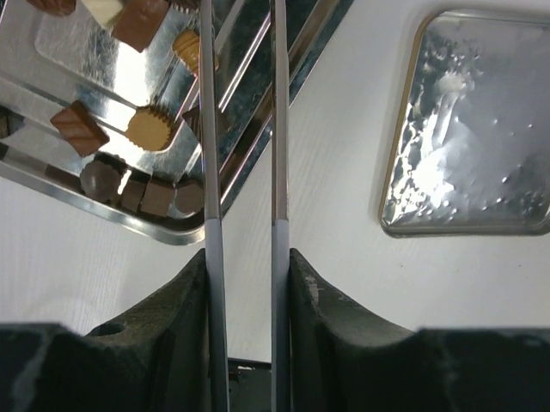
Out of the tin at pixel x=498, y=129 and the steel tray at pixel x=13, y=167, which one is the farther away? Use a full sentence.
Seen from the camera, of the tin at pixel x=498, y=129 and the steel tray at pixel x=13, y=167 the further one is the tin.

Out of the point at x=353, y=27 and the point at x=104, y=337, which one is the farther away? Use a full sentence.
Seen from the camera, of the point at x=353, y=27 and the point at x=104, y=337 the further one is the point at x=353, y=27.

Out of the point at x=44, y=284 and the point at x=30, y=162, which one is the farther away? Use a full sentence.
Seen from the camera, of the point at x=44, y=284 and the point at x=30, y=162 the further one is the point at x=44, y=284.

